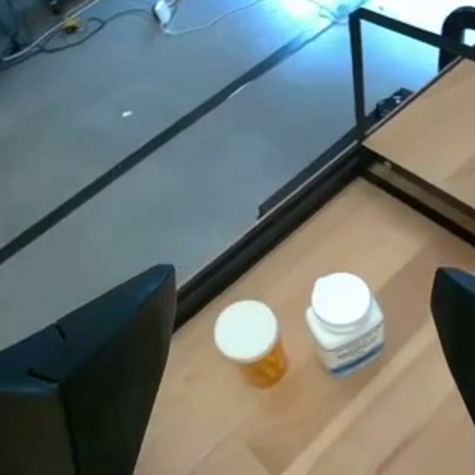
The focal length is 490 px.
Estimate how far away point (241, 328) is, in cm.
33.9
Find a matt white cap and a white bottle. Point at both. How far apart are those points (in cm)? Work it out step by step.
Matt white cap: at (247, 327), depth ≈ 33.9 cm
White bottle: at (343, 315), depth ≈ 31.4 cm
Difference in the image plane ≈ 6.4 cm
Depth difference = 33.9 - 31.4 = 2.5 cm
Straight-line distance = sqrt(difference in the image plane^2 + depth difference^2) = sqrt(6.4^2 + 2.5^2) = 6.9 cm
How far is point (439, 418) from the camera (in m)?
0.339
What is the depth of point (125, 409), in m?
0.080
